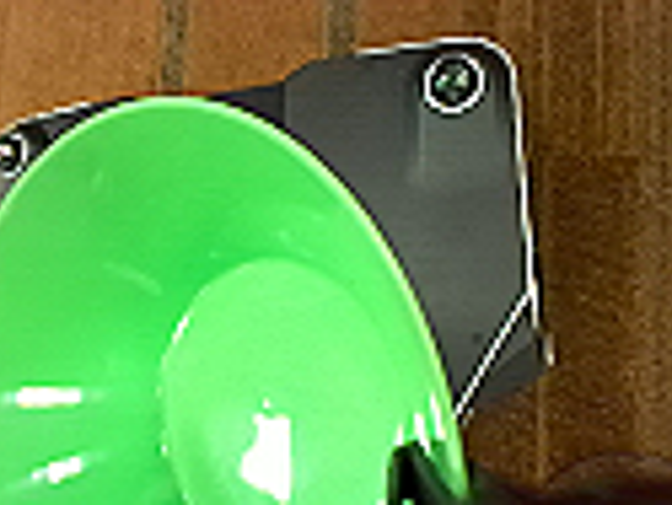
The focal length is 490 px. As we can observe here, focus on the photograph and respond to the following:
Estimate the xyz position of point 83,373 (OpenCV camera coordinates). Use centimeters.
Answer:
(-9.3, 4.5, 18.2)

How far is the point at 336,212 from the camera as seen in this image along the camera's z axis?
0.14 meters

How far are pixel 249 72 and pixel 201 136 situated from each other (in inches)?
29.24

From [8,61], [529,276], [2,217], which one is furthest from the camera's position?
[8,61]

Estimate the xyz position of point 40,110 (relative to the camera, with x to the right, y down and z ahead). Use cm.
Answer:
(-58.3, -28.3, 98.1)

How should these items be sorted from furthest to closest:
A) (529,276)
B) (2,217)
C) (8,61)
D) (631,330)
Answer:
(8,61) > (631,330) > (529,276) > (2,217)

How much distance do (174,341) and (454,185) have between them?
1.017 ft

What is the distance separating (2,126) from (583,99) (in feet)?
3.55

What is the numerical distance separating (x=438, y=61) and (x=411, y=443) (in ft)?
1.32

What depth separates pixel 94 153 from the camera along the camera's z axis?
16.2 cm

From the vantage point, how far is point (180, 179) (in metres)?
0.17

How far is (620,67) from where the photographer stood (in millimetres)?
665

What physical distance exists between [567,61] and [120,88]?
0.77 metres

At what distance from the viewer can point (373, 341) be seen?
0.15 meters

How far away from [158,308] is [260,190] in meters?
0.07

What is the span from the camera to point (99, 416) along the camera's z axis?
0.18m

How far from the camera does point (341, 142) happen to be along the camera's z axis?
1.546ft

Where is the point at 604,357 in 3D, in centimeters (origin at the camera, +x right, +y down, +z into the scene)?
(36.2, 14.1, 64.0)

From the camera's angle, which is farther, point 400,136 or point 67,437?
point 400,136

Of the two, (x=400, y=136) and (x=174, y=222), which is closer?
(x=174, y=222)

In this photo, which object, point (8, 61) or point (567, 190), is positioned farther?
point (8, 61)

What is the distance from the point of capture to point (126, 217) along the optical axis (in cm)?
17.7

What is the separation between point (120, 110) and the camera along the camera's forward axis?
5.99 inches
